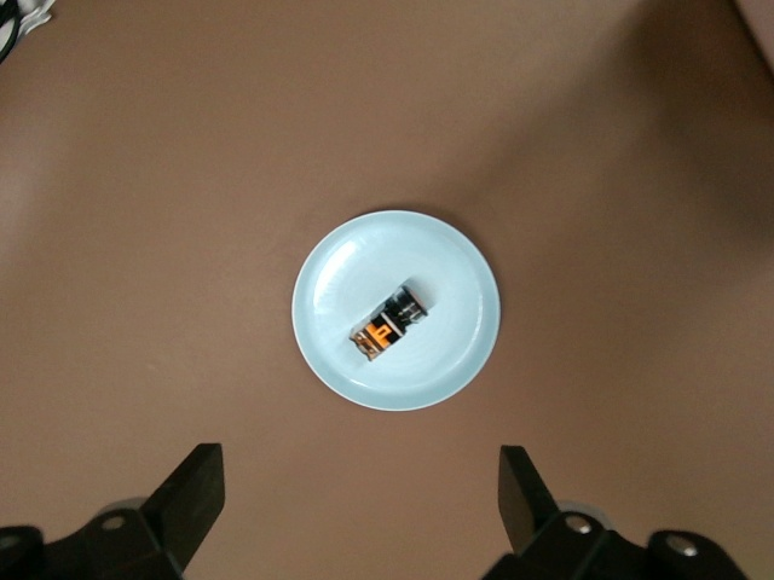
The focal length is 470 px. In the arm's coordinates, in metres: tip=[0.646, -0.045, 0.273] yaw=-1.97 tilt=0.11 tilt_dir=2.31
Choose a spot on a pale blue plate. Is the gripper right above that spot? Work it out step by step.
Pale blue plate: at (380, 250)
Going straight down, the gripper lands at: (391, 314)
Offset right in the picture ≈ -0.010 m
Offset up in the picture ≈ 0.053 m
Picture right, in the arm's axes = (cos(yaw), sin(yaw)) = (cos(-1.97), sin(-1.97)) = (-0.389, -0.921)
Picture up, in the arm's axes = (-sin(yaw), cos(yaw)) = (0.921, -0.389)
Move = offset right · picture right + offset up · picture up = -0.010 · (-0.389, -0.921) + 0.053 · (0.921, -0.389) = (0.053, -0.011) m
Goal = tip + move = (0.646, -0.045) + (0.053, -0.011) = (0.699, -0.056) m
Distance to move = √(0.053² + (-0.011)²) = 0.054 m
Lined up (within 0.02 m)? 0.054 ≥ 0.02, so no
